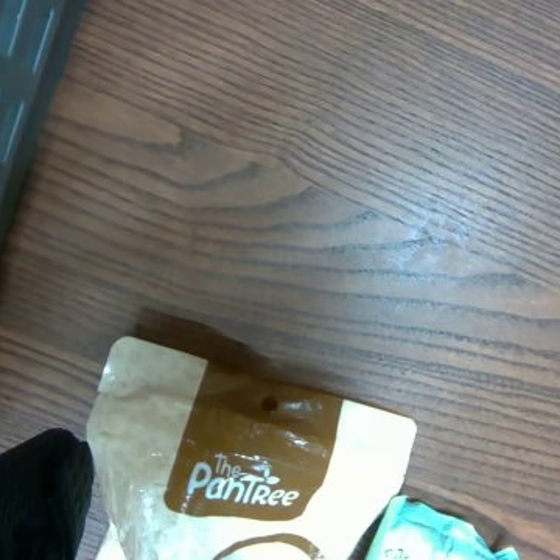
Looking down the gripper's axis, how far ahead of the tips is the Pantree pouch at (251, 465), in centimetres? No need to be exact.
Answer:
About 10 centimetres.
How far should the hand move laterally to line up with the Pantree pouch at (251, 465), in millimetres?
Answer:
Left 32 millimetres.
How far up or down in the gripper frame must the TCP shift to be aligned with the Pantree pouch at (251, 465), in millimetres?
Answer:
Down 103 millimetres.
